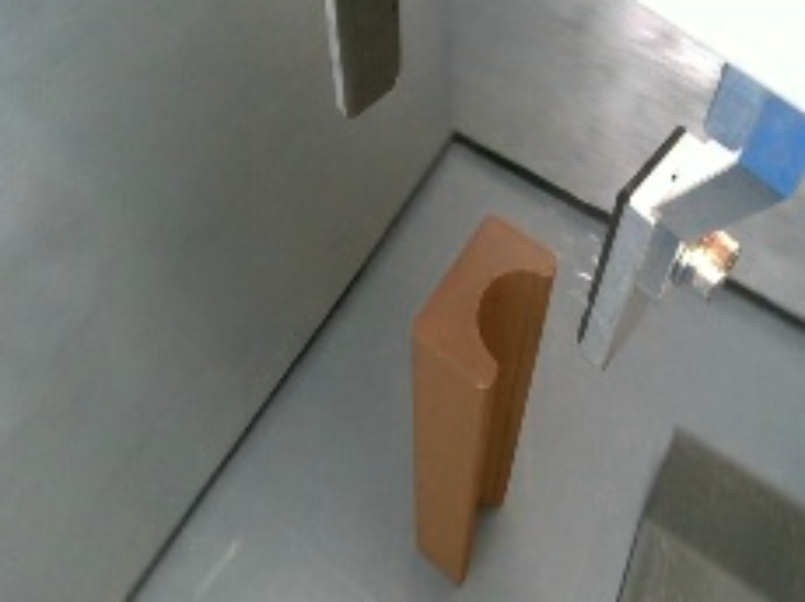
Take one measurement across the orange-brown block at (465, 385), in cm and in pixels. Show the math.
Physical span ≈ 15.0 cm
Opposite edges: (427, 559), (502, 220)
Span in the image = √((502 - 427)² + (559 - 220)²) = 347 px
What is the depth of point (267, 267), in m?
0.322
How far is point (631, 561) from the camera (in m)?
0.282
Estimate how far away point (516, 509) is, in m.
0.300
